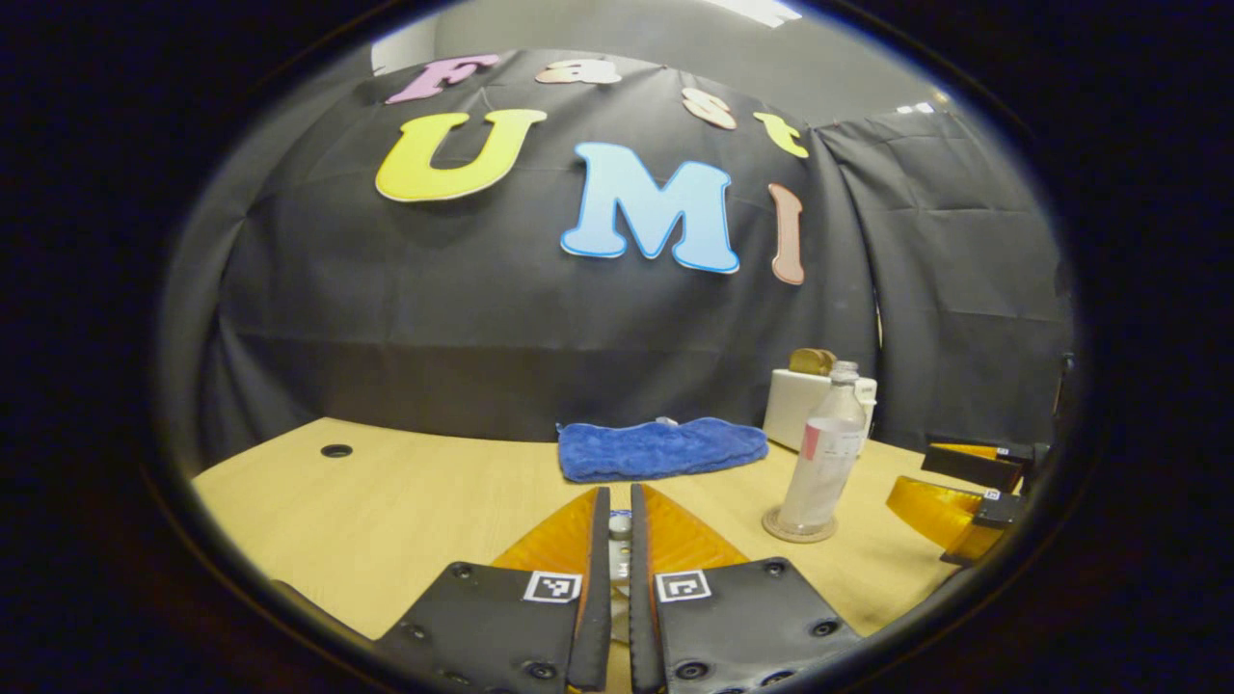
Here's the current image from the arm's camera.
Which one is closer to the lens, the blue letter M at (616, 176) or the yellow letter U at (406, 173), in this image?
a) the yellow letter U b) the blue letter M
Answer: a)
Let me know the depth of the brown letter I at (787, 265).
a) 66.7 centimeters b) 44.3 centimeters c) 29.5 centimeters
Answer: a)
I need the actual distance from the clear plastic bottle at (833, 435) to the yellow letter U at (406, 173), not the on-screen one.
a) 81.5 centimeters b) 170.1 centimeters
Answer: a)
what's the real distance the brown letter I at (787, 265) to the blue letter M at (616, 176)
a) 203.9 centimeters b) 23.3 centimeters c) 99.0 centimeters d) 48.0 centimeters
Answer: d)
